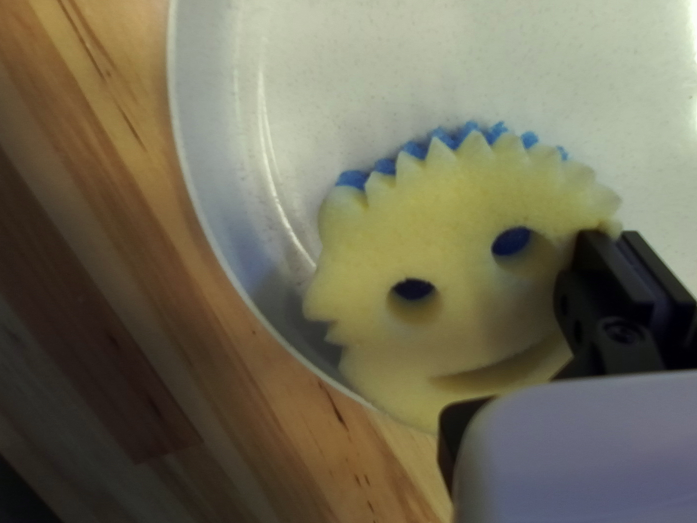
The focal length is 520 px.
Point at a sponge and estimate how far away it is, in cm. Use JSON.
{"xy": [449, 214], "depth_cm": 15.1}
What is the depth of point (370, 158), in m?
0.18
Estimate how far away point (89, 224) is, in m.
0.19
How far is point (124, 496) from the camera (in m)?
0.24
